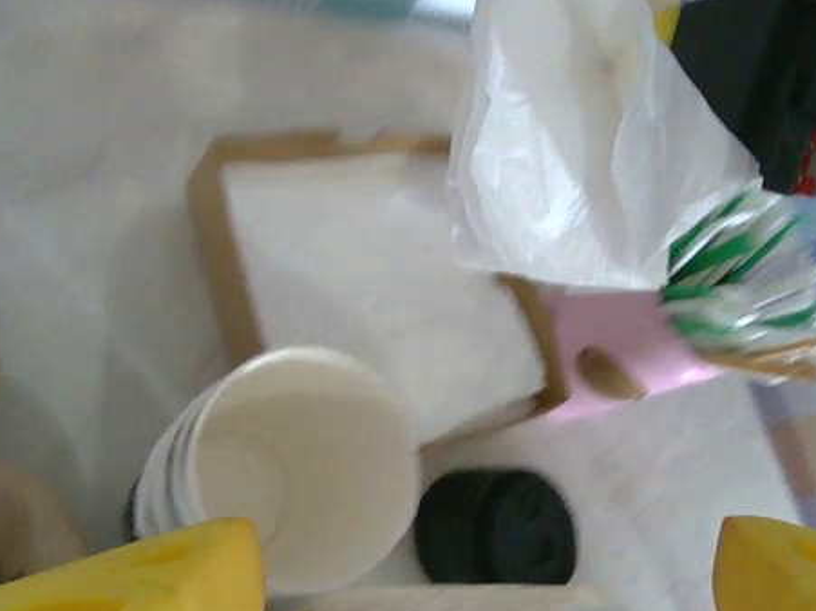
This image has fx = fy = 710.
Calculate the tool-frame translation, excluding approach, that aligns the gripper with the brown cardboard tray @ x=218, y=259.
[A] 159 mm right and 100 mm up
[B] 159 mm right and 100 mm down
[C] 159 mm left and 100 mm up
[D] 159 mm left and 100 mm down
[D] 159 mm left and 100 mm down

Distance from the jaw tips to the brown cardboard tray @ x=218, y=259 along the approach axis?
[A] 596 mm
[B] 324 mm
[B] 324 mm

